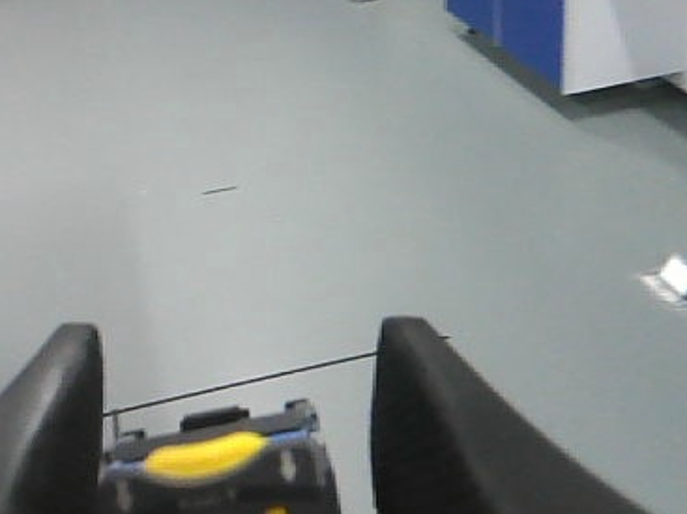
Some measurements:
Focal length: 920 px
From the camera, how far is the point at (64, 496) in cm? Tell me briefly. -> From where the picture was taken, the point at (64, 496) is about 9cm away.
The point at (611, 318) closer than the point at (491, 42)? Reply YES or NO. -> YES.
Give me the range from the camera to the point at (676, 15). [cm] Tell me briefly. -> The point at (676, 15) is at a depth of 240cm.
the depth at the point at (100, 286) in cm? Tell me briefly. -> The distance between the lens and the point at (100, 286) is 199cm.
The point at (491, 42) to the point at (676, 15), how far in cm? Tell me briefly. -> The direct distance between the point at (491, 42) and the point at (676, 15) works out to 68cm.
